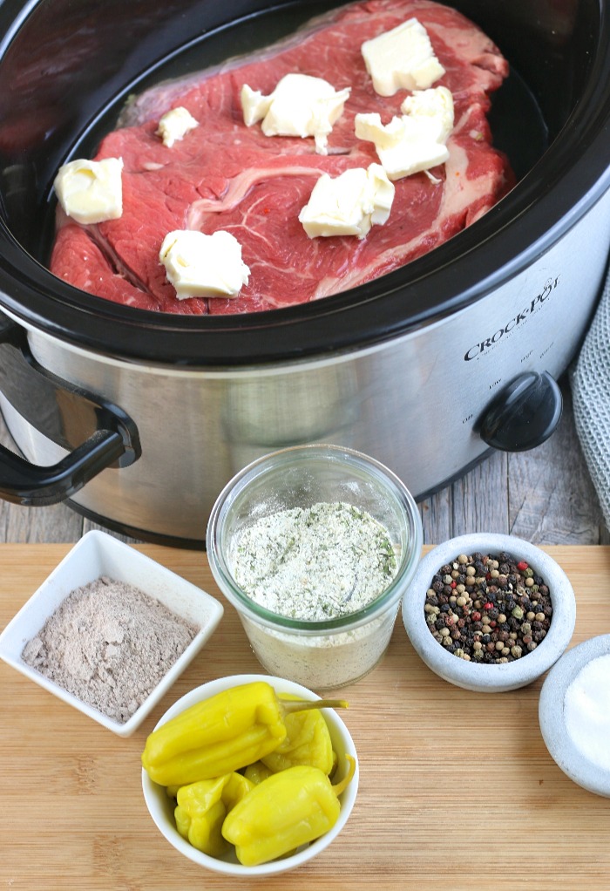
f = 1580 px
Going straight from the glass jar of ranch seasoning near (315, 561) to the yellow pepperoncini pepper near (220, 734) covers 8.4 centimetres.
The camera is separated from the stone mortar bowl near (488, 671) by 66.4 centimetres.
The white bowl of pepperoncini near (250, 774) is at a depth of 63.7 centimetres.
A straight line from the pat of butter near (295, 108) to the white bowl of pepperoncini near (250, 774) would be 31.5 centimetres long.
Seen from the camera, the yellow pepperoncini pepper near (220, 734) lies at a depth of 62.0 centimetres.
